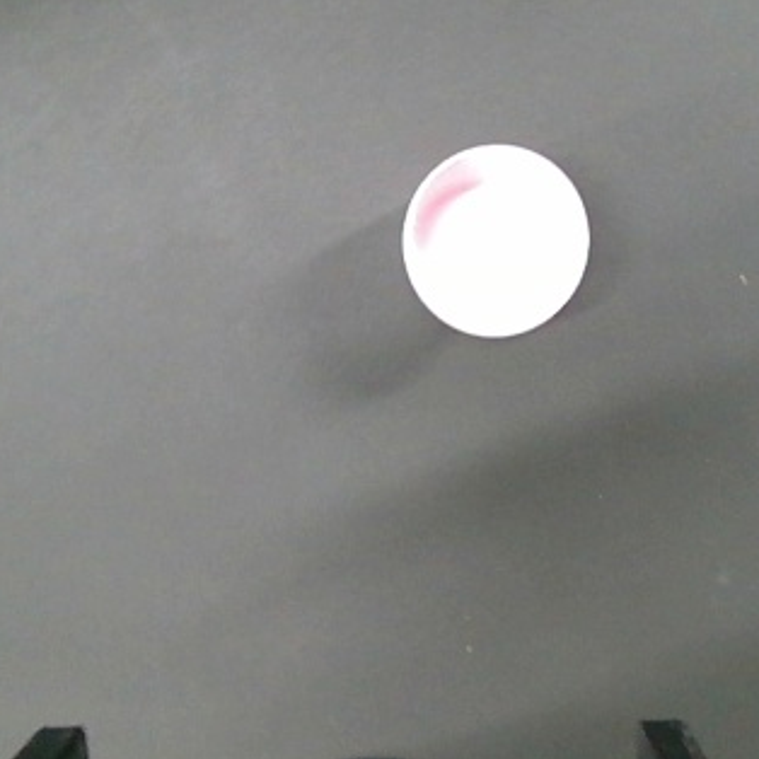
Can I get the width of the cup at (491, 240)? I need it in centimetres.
7.7 centimetres.
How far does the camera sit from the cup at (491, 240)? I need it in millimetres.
408 millimetres.
